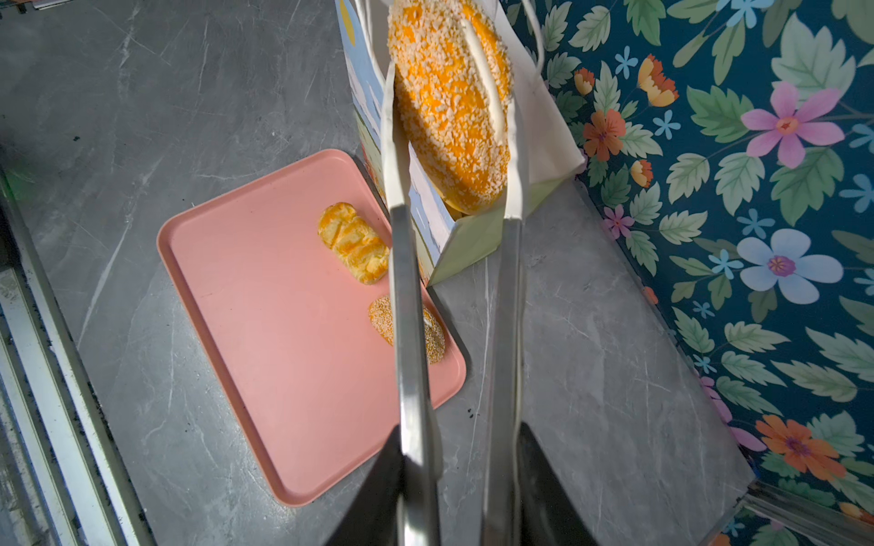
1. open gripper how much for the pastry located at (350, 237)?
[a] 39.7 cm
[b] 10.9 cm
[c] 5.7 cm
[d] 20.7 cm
[c] 5.7 cm
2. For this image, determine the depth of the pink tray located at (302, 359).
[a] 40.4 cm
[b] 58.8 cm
[a] 40.4 cm
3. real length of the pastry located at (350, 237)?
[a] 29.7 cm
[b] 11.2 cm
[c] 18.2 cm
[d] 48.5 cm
[b] 11.2 cm
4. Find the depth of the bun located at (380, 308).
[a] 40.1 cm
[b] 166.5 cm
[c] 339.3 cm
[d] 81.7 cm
[a] 40.1 cm
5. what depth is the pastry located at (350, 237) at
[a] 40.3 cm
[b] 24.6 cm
[a] 40.3 cm
